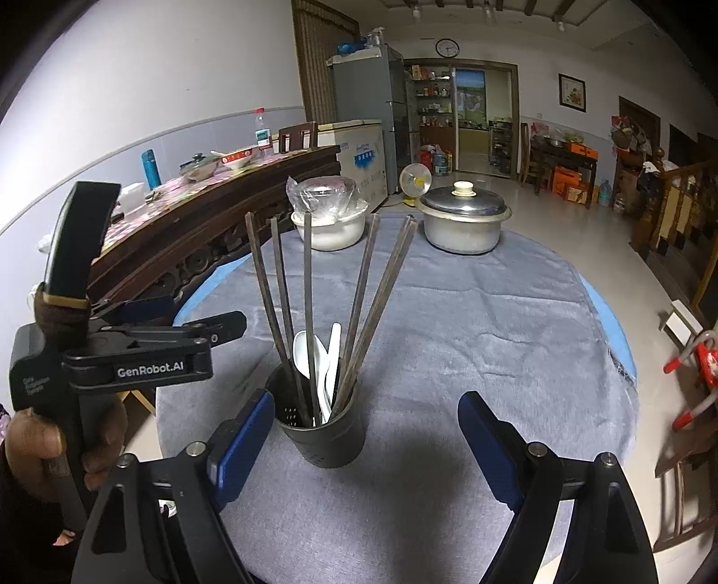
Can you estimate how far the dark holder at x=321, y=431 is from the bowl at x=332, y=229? Between the bowl at x=332, y=229 and the dark holder at x=321, y=431, the distance is 0.46 meters.
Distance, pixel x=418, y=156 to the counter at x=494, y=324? Measured in 3D, the distance from pixel x=418, y=156 to the counter at x=494, y=324 is 3.88 meters.
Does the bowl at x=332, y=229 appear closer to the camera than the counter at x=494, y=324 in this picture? No
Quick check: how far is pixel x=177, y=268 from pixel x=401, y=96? The direct distance between pixel x=177, y=268 and pixel x=401, y=96 works out to 3.22 meters.
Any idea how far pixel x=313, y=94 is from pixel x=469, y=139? In the real scene, pixel x=313, y=94 and pixel x=469, y=139 are separated by 3.28 meters, point to point.
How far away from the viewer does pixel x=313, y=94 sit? The distance between the lens and pixel x=313, y=94 is 2.01 meters.
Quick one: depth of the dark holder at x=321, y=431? The distance between the lens and the dark holder at x=321, y=431 is 0.20 meters.
